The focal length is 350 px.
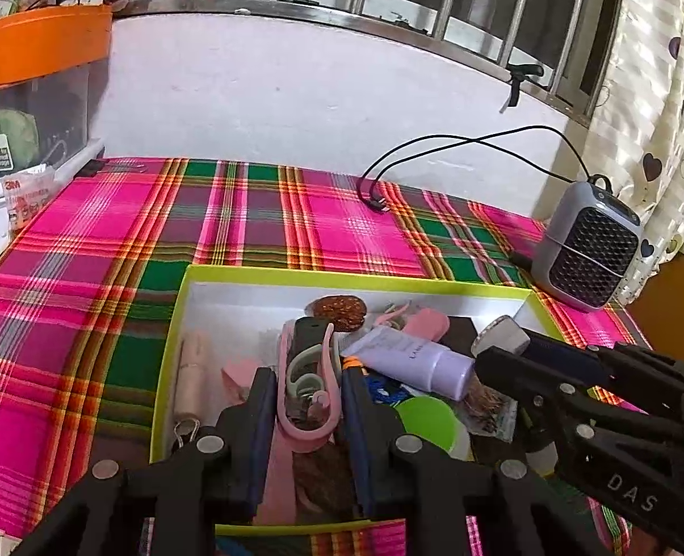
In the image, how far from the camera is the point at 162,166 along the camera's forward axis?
14.66 inches

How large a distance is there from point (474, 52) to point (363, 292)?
580 millimetres

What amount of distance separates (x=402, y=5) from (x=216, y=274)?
1.818 ft

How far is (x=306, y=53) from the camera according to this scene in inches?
17.13

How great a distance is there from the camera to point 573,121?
1.875 feet

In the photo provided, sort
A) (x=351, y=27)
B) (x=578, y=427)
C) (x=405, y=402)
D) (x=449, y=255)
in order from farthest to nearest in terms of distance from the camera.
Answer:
(x=351, y=27) → (x=449, y=255) → (x=405, y=402) → (x=578, y=427)

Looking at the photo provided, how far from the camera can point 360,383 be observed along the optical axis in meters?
0.108

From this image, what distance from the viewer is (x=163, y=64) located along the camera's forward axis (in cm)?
39.2

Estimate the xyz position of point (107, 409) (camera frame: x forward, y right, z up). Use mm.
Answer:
(146, -125, -71)

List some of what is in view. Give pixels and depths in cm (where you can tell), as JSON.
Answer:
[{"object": "grey fan heater", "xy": [588, 251], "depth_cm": 30.4}, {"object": "orange-lidded bin", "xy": [12, 52]}, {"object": "purple tube", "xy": [415, 362], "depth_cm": 16.4}, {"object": "brown disc", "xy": [336, 310], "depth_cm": 22.1}, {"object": "pink U-shaped clip", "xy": [307, 435]}]

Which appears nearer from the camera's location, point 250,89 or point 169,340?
point 169,340

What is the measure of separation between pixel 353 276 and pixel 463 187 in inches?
19.42

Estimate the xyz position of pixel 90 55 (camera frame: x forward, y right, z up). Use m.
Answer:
(0.280, -0.301, 0.282)

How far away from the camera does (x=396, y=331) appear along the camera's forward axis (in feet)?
0.617

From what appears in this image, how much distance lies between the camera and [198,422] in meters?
0.141

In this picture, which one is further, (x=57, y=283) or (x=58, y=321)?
(x=57, y=283)

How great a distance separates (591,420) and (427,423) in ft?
0.218

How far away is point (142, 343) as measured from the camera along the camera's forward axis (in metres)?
0.185
